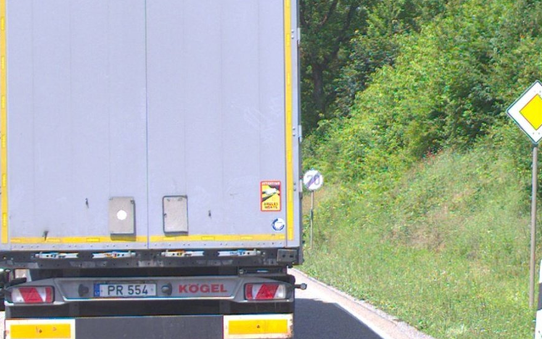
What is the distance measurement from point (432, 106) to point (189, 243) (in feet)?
151

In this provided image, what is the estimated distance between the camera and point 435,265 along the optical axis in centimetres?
4162

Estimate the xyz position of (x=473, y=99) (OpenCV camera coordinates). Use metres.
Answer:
(5.02, -1.72, 52.42)

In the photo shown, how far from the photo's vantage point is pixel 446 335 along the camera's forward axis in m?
23.7

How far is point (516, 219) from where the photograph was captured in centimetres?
4254

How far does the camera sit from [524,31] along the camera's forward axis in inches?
1977

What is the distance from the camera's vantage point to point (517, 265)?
3887cm

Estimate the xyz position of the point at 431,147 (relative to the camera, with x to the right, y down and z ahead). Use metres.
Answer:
(4.55, -0.62, 59.93)

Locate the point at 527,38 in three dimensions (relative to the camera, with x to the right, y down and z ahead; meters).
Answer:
(6.00, -3.05, 49.47)

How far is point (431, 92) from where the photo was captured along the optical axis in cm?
6541

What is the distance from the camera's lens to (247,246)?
1703cm

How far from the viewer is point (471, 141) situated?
175 feet

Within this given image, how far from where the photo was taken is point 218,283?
20549mm
